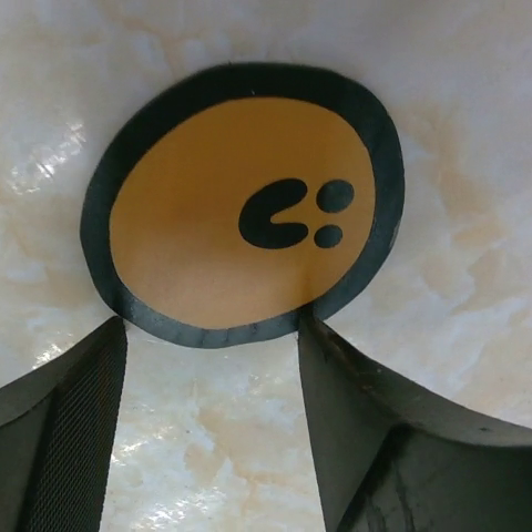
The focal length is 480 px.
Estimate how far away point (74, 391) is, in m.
0.09
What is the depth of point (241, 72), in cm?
10.9
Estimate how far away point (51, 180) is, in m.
0.12
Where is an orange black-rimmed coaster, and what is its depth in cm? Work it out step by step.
Pixel: (244, 202)
Opposite edges: (80, 230), (403, 176)
Apparent size = √((403 - 80)² + (230 - 176)²) = 327 px
Actual size ≈ 8.7 cm
Distance = focal length · actual size / apparent size = 480 · 8.7 / 327 = 12.8 cm
